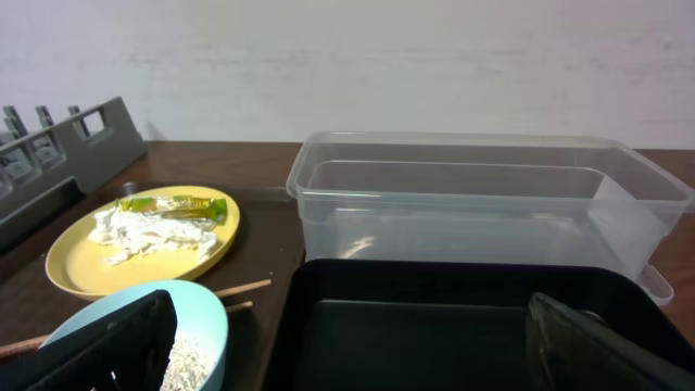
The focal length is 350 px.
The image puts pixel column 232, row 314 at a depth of 30cm.
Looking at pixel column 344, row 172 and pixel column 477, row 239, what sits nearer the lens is pixel column 477, row 239.
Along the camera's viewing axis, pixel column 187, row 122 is 63cm out.
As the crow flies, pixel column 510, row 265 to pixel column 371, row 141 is 18cm.
